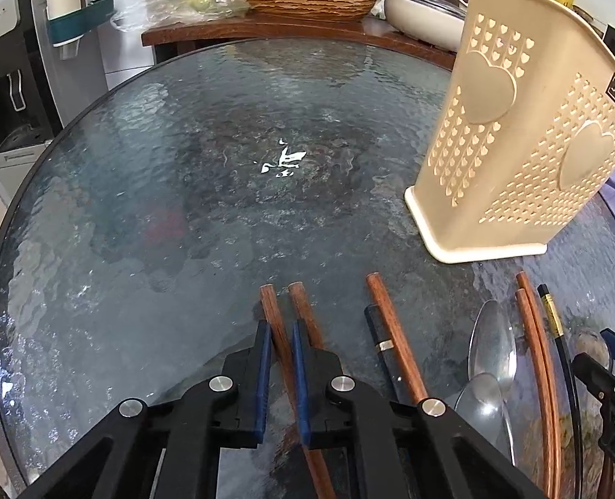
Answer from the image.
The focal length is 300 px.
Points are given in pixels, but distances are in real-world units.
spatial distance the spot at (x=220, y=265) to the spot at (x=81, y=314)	8.3 cm
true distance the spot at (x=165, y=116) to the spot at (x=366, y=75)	26.2 cm
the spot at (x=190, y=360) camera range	11.7 cm
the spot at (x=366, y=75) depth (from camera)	33.9 cm
